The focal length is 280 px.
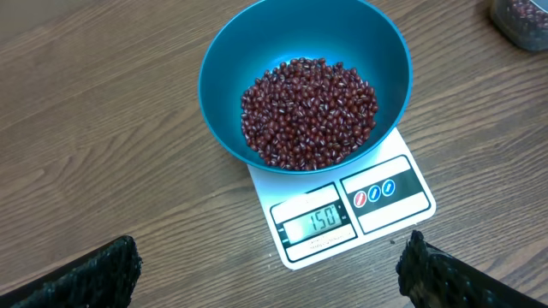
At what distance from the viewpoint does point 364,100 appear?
10.11 inches

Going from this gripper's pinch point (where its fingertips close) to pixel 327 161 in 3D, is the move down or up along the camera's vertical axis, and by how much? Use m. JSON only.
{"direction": "up", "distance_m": 0.028}

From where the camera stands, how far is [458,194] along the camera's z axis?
26.8 cm

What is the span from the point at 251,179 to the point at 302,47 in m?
0.149

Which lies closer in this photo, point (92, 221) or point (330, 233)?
point (330, 233)

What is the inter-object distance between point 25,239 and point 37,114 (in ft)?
0.557

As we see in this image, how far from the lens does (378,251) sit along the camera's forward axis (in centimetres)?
26.2

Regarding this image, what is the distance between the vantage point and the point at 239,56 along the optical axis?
0.271 m

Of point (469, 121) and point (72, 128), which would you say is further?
point (72, 128)

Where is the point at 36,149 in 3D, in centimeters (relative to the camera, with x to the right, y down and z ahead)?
(-31.3, -0.7, 36.1)

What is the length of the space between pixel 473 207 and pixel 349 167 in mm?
123

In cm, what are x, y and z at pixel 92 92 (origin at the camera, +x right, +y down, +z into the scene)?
(-25.1, -8.5, 37.8)

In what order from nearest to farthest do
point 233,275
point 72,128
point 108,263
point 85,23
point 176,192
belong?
point 108,263 → point 233,275 → point 176,192 → point 72,128 → point 85,23

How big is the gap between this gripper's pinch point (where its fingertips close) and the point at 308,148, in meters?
0.160

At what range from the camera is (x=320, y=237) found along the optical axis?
259mm

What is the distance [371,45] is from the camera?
0.818ft

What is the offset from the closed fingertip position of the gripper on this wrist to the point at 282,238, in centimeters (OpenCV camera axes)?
(0.9, 4.5, 16.8)

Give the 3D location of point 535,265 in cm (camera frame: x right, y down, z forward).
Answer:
(22.8, 9.7, 24.1)

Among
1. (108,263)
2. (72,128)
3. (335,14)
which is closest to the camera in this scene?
(108,263)

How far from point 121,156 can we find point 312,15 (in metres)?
0.271

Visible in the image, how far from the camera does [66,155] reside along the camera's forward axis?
35.1cm

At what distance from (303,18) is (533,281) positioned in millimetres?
310

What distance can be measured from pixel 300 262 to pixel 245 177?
0.106 metres

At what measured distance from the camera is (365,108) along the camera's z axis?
0.836 ft

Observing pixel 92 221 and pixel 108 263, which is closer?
pixel 108 263

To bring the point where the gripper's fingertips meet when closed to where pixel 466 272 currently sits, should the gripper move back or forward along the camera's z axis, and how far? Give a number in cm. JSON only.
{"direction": "back", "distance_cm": 2.5}

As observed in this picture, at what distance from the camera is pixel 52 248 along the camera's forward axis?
0.313 metres
